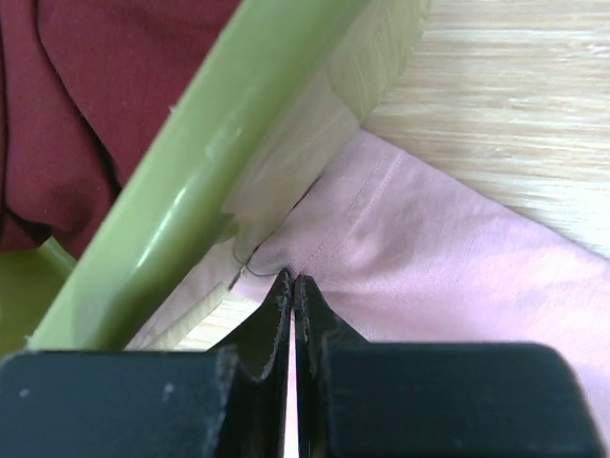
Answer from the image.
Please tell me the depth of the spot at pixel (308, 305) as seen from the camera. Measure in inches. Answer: 4.3
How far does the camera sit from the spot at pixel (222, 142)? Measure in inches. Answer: 2.4
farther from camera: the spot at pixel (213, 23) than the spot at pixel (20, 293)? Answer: no
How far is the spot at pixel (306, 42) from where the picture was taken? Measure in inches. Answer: 2.3
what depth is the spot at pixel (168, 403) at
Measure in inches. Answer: 1.2
